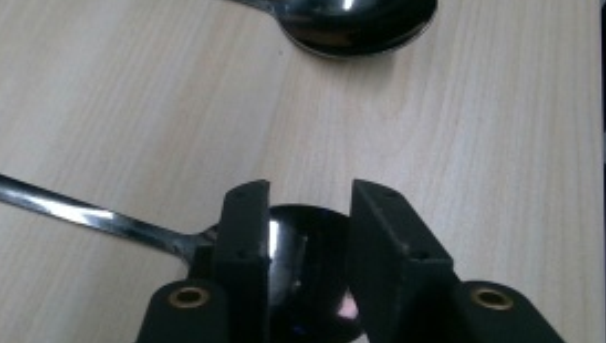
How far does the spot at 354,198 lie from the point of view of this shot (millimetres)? about 99 millimetres
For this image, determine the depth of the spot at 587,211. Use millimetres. about 153 millimetres
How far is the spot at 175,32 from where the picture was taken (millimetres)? about 160 millimetres
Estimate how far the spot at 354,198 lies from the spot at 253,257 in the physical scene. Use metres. about 0.033 metres
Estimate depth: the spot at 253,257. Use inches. about 2.8 inches
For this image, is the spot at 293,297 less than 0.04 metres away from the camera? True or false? false
